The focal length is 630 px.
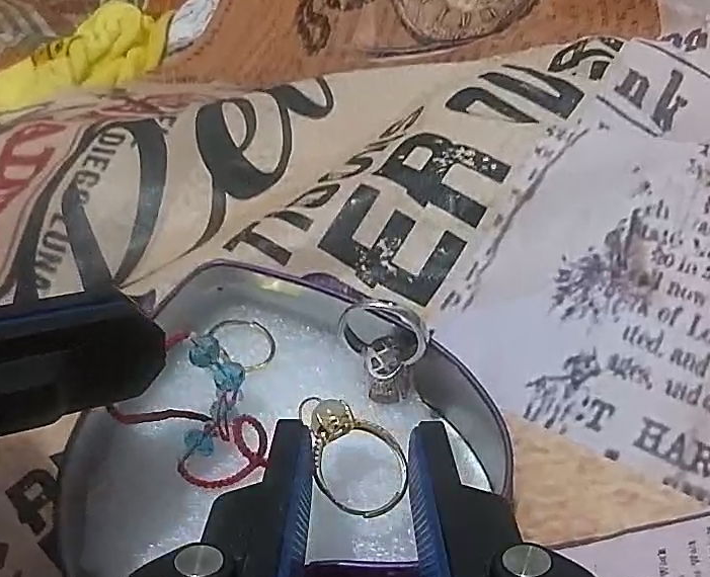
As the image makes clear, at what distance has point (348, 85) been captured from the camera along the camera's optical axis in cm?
29.9

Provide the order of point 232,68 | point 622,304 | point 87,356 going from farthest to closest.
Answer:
point 232,68 → point 622,304 → point 87,356

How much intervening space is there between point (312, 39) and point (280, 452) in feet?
1.40

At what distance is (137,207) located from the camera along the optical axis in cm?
25.3

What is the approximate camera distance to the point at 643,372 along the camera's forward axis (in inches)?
6.57

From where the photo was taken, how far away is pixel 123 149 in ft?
0.86

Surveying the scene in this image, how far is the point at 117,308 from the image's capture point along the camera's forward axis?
108 mm

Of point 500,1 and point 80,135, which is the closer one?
point 80,135

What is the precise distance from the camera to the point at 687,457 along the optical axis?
0.484ft

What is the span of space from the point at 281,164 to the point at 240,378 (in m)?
0.14

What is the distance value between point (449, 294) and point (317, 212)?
0.171ft

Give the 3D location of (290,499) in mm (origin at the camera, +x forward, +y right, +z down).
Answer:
(95, -10, 33)

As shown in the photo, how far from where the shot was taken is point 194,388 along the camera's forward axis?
0.15 m

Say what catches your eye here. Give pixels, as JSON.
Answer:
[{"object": "red cord", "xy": [229, 456]}, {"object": "gold ring", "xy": [356, 466]}]

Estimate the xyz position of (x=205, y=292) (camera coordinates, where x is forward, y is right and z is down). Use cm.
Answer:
(16.4, -4.0, 0.1)

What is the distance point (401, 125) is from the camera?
0.25 meters

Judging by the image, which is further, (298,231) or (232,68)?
(232,68)

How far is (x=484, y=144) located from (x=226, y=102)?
0.13 metres
